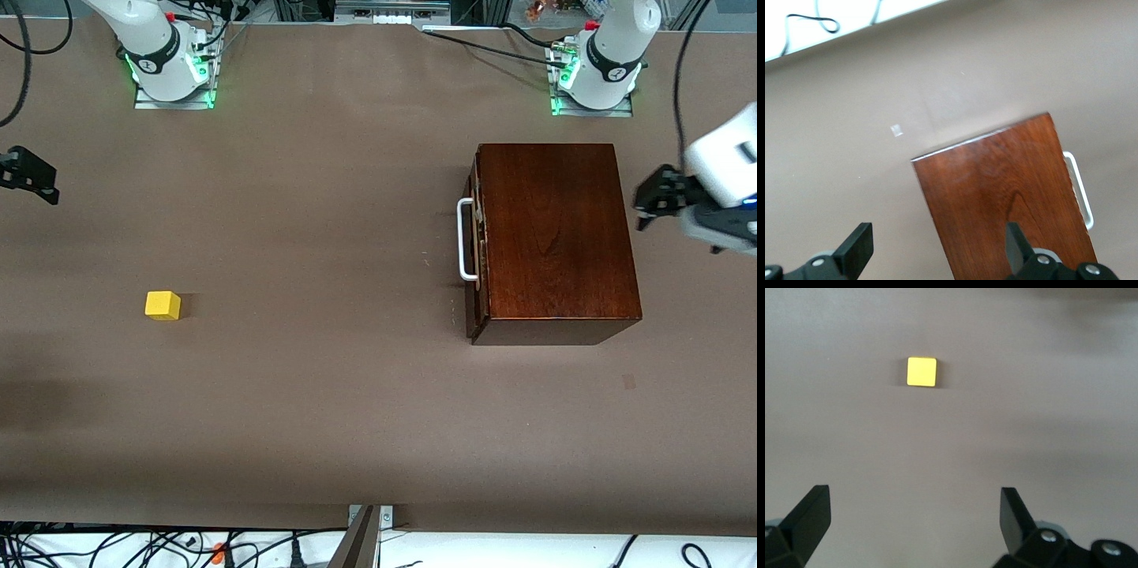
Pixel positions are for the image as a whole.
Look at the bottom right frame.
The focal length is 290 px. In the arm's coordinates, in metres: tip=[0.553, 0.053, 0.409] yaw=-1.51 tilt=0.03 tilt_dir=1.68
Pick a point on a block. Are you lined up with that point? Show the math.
Block: pixel (922, 370)
Going straight down, the gripper lands at: (936, 394)
Gap right in the image ≈ -0.022 m
Gap up in the image ≈ 0.050 m
Image right, in the arm's axes = (cos(yaw), sin(yaw)) = (cos(-1.51), sin(-1.51)) = (0.061, -0.998)
Image up, in the arm's axes = (-sin(yaw), cos(yaw)) = (0.998, 0.061)
Move = gap right * image right + gap up * image up = -0.022 * (0.061, -0.998) + 0.050 * (0.998, 0.061) = (0.049, 0.025) m
New position = tip + move = (0.553, 0.053) + (0.049, 0.025) = (0.602, 0.078) m
Distance to move = sqrt(0.049^2 + 0.025^2) = 0.055 m
Lined up (within 0.02 m)? 0.055 >= 0.02, so no
